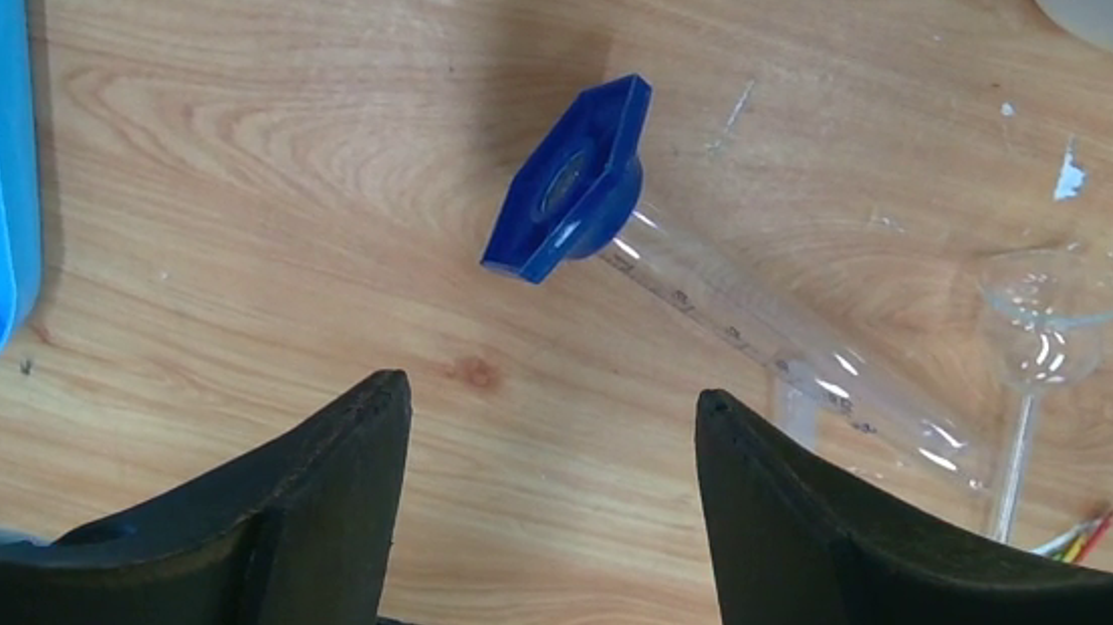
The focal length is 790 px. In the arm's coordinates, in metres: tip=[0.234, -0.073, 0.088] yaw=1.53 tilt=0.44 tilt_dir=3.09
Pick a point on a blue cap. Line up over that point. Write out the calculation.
Blue cap: pixel (573, 194)
Going straight down, the gripper lands at: (552, 248)
Gap right in the picture ≈ 0.004 m
Gap up in the picture ≈ 0.028 m
Picture right, in the arm's axes = (cos(yaw), sin(yaw)) = (cos(1.53), sin(1.53)) = (0.041, 0.999)
Picture up, in the arm's axes = (-sin(yaw), cos(yaw)) = (-0.999, 0.041)
Move = gap right × picture right + gap up × picture up = 0.004 × (0.041, 0.999) + 0.028 × (-0.999, 0.041) = (-0.028, 0.005) m
New position = tip + move = (0.234, -0.073) + (-0.028, 0.005) = (0.206, -0.068) m
Length of the move = √((-0.028)² + 0.005²) = 0.028 m
Lined up to begin with (within 0.02 m)? 0.028 ≥ 0.02, so no
